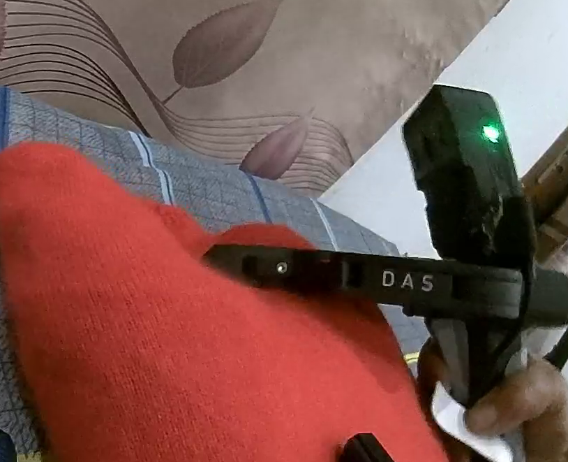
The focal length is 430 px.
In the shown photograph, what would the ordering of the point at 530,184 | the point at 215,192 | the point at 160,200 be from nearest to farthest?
the point at 160,200
the point at 215,192
the point at 530,184

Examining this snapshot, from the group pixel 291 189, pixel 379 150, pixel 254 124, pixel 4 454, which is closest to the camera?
pixel 4 454

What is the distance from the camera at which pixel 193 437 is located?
0.083m

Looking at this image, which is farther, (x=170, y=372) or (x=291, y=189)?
(x=291, y=189)

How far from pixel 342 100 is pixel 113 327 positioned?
33.9 cm

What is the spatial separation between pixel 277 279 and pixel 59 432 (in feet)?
0.351

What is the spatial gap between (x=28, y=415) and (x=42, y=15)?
0.216 metres

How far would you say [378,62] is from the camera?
0.368m

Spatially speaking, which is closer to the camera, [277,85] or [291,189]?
[277,85]

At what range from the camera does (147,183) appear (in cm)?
24.9

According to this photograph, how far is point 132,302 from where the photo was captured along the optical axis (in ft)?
0.321

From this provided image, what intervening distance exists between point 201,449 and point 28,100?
0.744 ft

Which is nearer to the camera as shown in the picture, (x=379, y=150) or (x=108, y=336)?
(x=108, y=336)

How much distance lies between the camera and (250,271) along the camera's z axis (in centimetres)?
17.4

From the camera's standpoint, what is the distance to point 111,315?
0.094 m

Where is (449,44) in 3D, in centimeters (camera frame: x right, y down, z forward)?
(17.9, -19.4, 39.2)

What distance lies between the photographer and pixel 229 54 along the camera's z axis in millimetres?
280

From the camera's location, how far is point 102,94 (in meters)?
0.259

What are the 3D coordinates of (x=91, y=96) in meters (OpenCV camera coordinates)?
(-0.120, -0.094, 0.254)

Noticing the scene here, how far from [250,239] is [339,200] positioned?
12.18 inches

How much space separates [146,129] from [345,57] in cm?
17.5

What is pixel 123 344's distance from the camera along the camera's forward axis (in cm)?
9.1

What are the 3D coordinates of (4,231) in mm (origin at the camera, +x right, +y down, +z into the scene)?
(-84, -3, 111)
